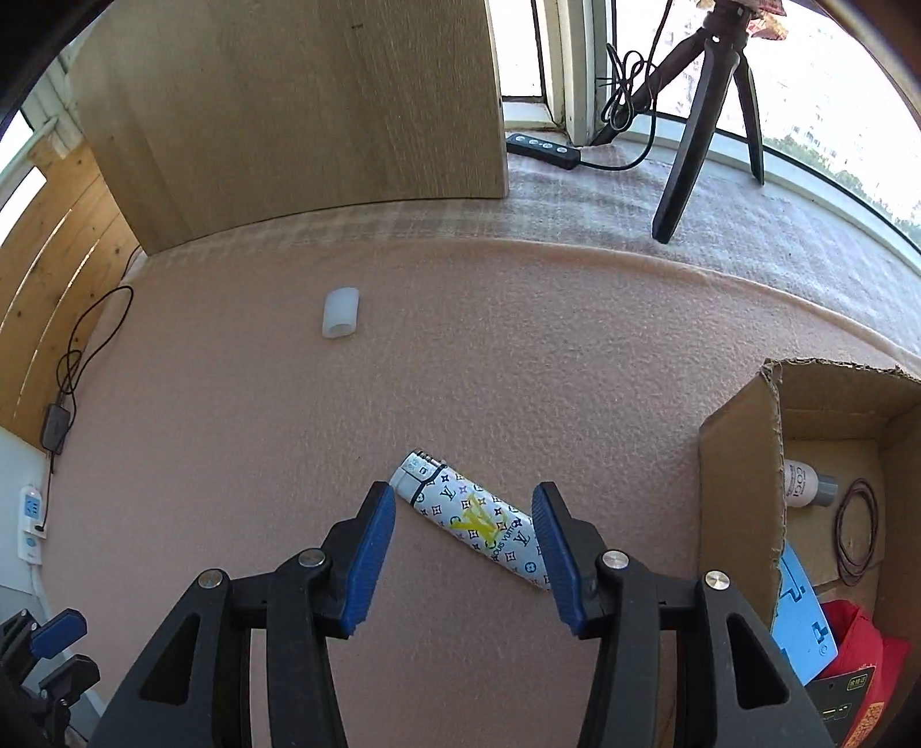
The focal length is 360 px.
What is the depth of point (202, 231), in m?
0.309
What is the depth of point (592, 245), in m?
0.197
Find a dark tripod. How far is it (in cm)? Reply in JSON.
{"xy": [691, 137], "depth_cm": 14.1}
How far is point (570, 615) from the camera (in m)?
0.066
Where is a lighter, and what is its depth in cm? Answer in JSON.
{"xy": [472, 522], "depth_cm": 13.7}
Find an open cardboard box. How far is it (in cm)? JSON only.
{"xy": [739, 460], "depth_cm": 9.7}
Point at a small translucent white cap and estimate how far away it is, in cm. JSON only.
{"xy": [340, 313], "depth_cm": 19.5}
